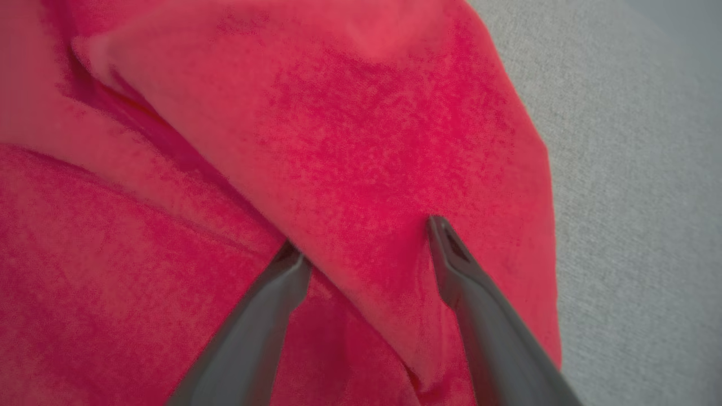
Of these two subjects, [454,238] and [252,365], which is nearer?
[252,365]

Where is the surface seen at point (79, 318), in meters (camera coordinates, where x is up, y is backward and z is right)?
(-0.041, -0.094, -0.100)

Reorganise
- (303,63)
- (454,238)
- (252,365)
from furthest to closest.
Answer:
1. (303,63)
2. (454,238)
3. (252,365)

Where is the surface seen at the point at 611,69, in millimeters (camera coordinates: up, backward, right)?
(92, -186, 176)

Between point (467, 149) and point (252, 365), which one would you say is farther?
point (467, 149)

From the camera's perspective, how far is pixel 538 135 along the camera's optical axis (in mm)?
147

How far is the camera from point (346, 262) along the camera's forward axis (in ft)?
0.336

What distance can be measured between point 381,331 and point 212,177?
0.091 meters

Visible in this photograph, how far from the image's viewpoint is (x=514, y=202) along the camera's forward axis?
134 mm

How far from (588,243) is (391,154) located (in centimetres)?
11.3

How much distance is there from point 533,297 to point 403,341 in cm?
6.6

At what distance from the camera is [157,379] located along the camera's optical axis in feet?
0.310

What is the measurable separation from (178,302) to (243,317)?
0.053 meters

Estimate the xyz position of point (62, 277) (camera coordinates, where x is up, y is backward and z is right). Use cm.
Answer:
(-2.7, -9.5, -10.8)

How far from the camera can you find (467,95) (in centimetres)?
14.4

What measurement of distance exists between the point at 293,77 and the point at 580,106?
0.171 metres

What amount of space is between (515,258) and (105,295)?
167 millimetres

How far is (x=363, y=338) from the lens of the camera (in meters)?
0.110

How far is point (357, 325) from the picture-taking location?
0.362 ft

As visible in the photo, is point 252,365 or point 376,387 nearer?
point 252,365

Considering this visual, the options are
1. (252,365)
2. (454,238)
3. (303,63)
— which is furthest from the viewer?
(303,63)

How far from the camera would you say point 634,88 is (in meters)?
0.187

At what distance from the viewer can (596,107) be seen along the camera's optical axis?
16.9 cm
